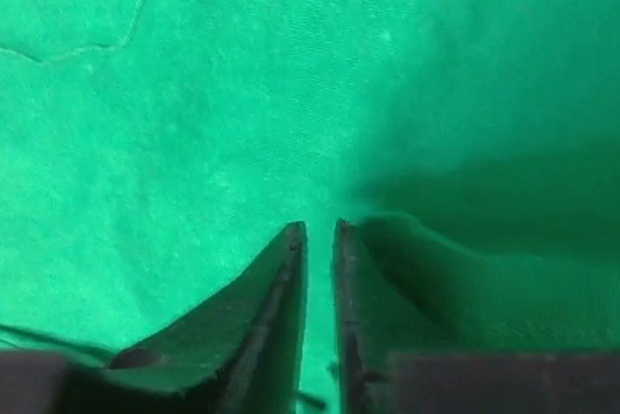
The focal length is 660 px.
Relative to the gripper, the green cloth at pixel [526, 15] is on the right.
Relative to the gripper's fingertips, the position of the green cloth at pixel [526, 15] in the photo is higher.
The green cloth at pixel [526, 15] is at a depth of 13 cm.
